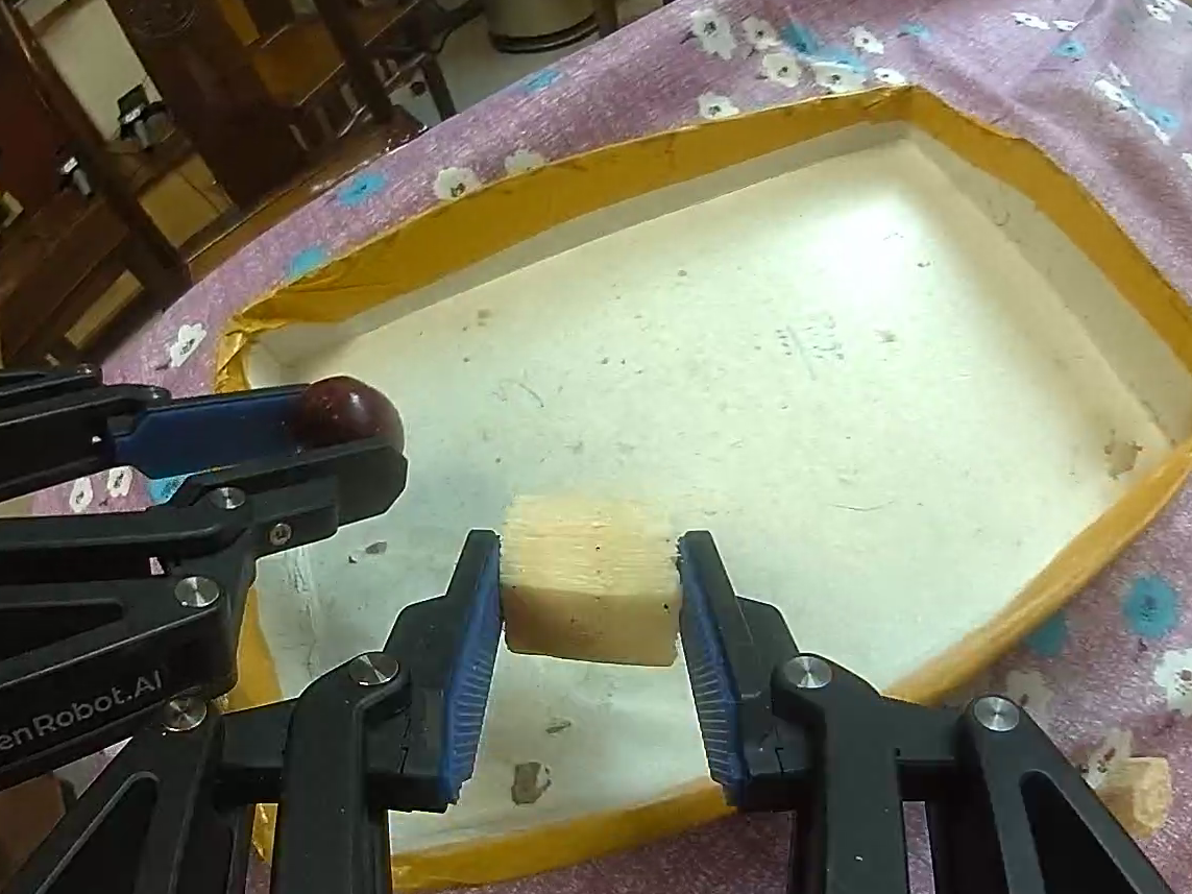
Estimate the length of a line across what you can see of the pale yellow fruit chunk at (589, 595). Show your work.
Real size ≈ 3.2 cm
Endpoints: (587, 662), (592, 500)
Size in the image = √((592 - 587)² + (662 - 500)²) = 162 px
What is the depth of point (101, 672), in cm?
6.1
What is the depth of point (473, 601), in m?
0.10
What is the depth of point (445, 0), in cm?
178.3
